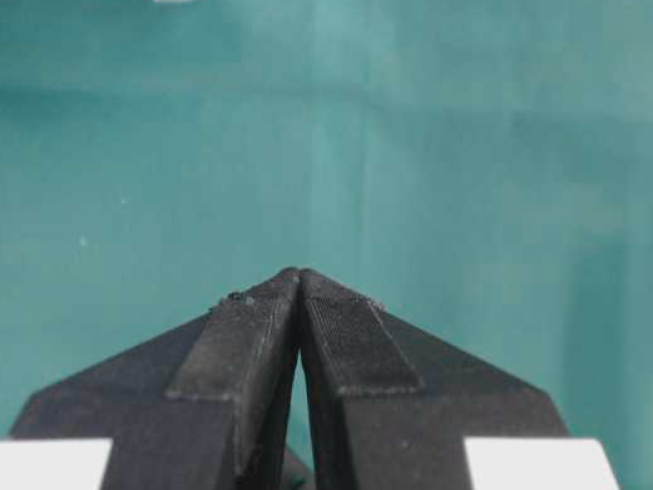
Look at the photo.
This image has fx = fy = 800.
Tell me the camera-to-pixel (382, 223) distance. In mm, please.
Roughly 468 mm.

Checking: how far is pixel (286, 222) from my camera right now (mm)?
Roughly 460 mm.

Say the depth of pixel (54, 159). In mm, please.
Roughly 441 mm.

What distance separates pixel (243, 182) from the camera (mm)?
Roughly 456 mm.

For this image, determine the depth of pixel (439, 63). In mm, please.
Roughly 467 mm.

